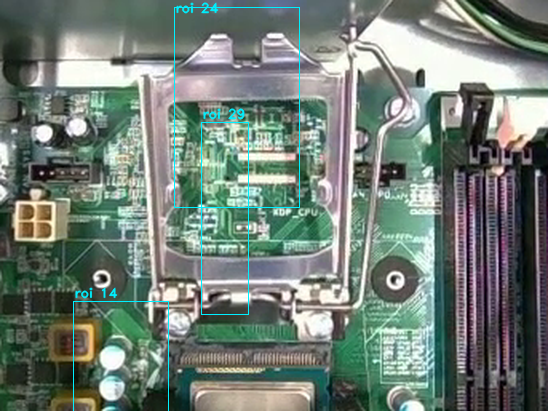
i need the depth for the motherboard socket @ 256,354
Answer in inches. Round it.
6 in
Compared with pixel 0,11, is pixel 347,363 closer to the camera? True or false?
false
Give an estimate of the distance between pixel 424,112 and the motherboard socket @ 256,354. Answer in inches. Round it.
3 in
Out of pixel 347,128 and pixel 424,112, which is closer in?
pixel 347,128
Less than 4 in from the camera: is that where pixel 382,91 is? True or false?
false
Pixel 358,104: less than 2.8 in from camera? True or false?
false
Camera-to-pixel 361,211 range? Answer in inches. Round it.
7 in
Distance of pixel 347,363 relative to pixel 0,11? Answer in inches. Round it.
5 in
